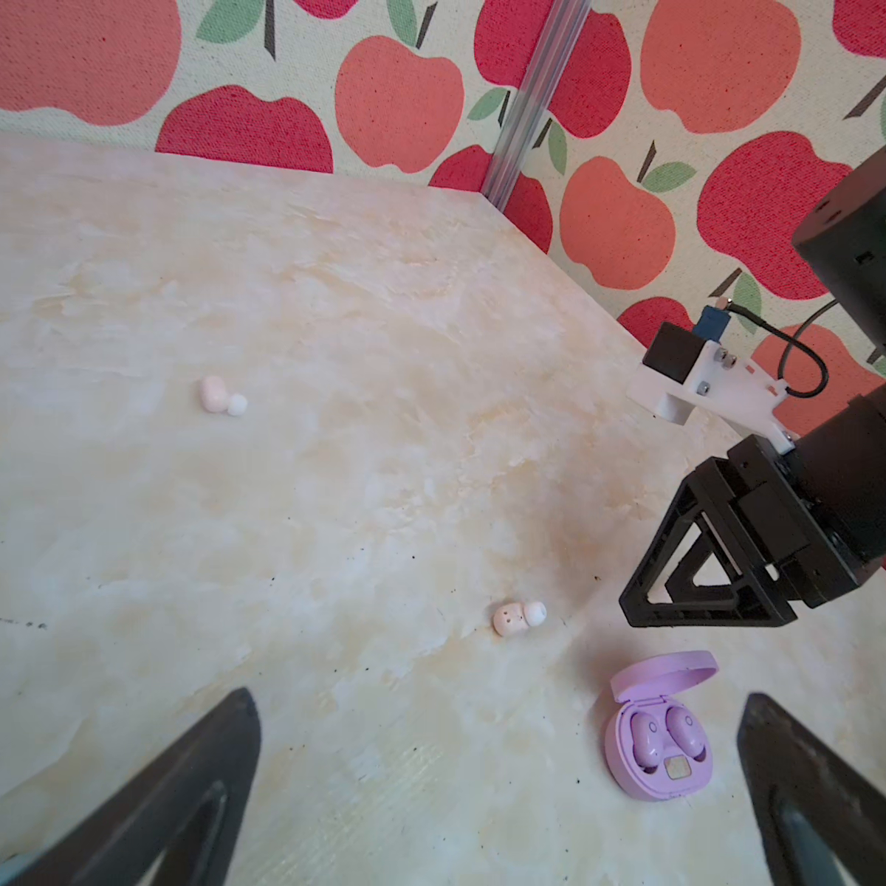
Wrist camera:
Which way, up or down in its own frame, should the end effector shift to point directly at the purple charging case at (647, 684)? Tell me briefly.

Move down.

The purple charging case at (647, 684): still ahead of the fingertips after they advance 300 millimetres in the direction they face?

nope

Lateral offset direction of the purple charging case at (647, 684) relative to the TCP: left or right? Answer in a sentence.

To grasp the purple charging case at (647, 684), the jaws have to slide right.

